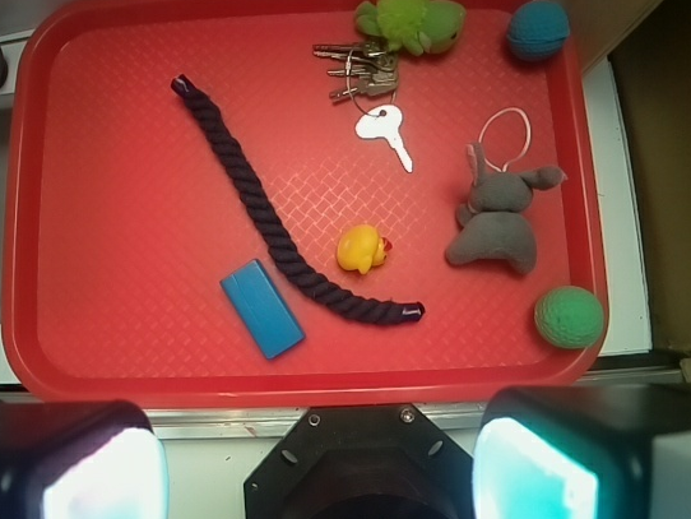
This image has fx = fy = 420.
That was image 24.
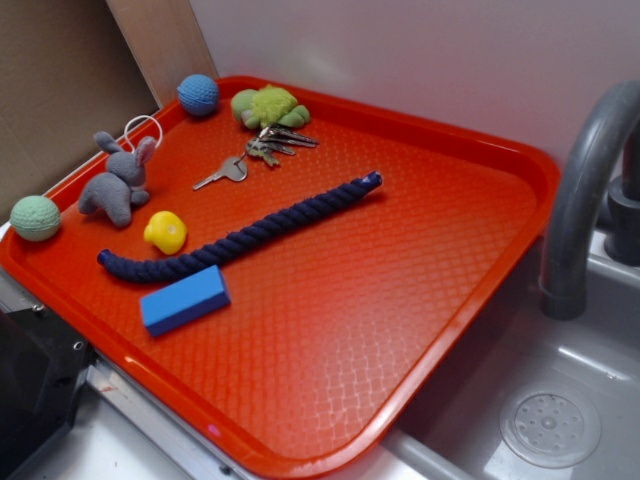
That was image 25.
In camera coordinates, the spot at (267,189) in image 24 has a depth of 30.9 centimeters.
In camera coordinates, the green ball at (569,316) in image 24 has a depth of 27.7 centimeters.
